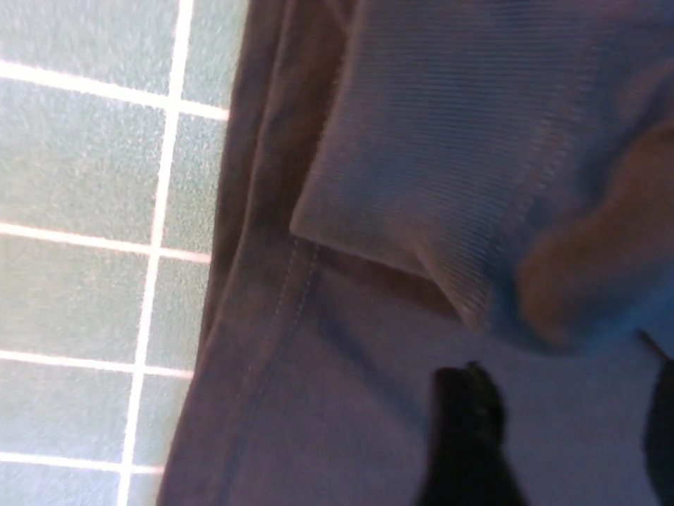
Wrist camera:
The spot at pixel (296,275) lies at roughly 0.197 m from the camera.
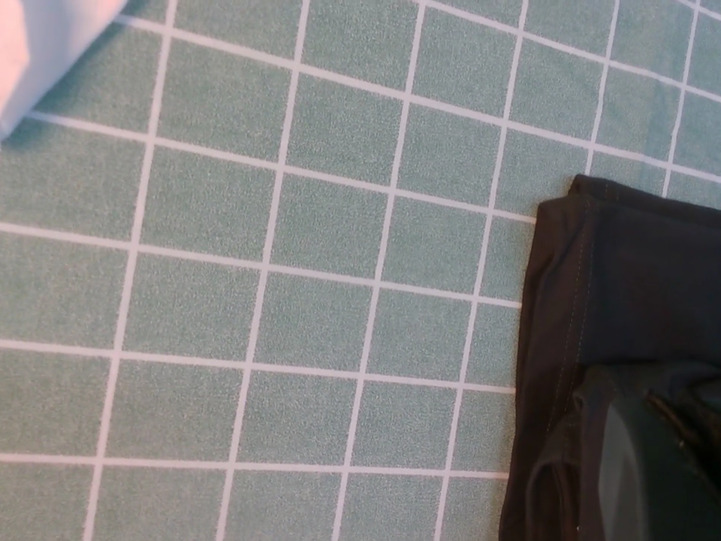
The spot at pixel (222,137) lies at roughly 0.278 m from the camera.
